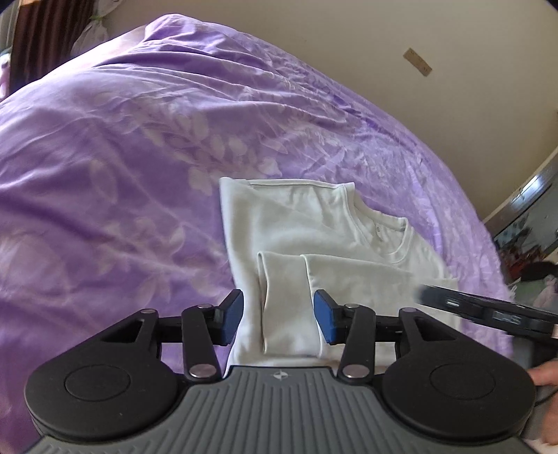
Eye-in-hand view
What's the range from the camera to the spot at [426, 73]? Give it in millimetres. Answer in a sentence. The distance from the camera to the spot at [426, 73] comes out to 1380 millimeters.
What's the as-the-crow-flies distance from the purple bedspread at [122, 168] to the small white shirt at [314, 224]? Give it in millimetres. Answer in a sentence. The segment joining the purple bedspread at [122, 168] and the small white shirt at [314, 224] has a length of 231 millimeters.
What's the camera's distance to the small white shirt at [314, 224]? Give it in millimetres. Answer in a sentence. The depth of the small white shirt at [314, 224] is 325 millimeters.
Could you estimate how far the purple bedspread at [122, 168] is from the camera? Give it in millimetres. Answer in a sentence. The depth of the purple bedspread at [122, 168] is 213 millimeters.
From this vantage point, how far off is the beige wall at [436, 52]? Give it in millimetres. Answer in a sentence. Judging by eye, the beige wall at [436, 52] is 1245 millimeters from the camera.
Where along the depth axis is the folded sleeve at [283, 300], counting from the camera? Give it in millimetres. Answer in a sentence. The camera is separated from the folded sleeve at [283, 300] by 238 millimeters.
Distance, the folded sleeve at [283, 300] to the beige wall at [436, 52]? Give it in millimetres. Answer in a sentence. Measured point to point, the folded sleeve at [283, 300] and the beige wall at [436, 52] are 1994 millimeters apart.
